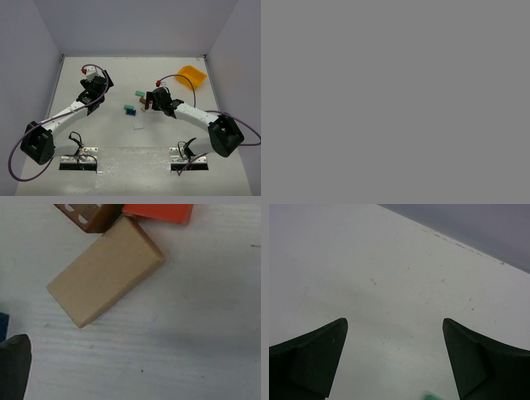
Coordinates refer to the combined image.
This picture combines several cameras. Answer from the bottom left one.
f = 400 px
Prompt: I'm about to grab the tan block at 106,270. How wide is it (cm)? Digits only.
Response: 3.1

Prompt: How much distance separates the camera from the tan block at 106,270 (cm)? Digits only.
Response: 20.6

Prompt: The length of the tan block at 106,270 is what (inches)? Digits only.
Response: 2.4

